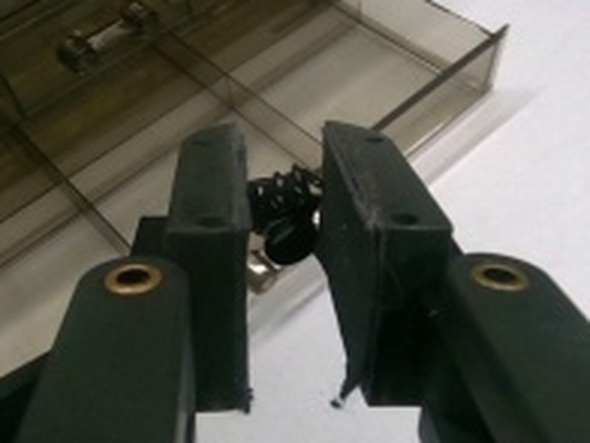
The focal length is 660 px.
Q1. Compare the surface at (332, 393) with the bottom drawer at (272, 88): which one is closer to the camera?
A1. The surface at (332, 393).

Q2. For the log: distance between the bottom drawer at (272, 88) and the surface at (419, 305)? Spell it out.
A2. Nineteen centimetres.

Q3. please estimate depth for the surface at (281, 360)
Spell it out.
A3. Twenty centimetres.

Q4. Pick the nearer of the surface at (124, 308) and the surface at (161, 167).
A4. The surface at (124, 308).

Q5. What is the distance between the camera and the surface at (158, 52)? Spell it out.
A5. Twenty-eight centimetres.

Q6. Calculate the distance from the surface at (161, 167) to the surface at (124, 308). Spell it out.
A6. Eighteen centimetres.

